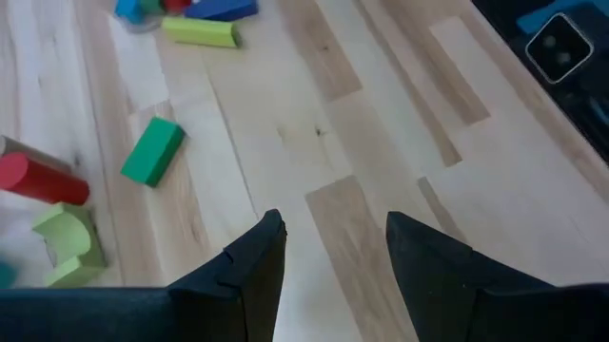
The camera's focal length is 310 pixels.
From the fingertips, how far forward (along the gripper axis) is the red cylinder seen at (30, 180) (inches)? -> 4.6 in from the fingertips.
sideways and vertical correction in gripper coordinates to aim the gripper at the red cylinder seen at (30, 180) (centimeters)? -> Shift 21.9 cm to the left and 2.7 cm down.
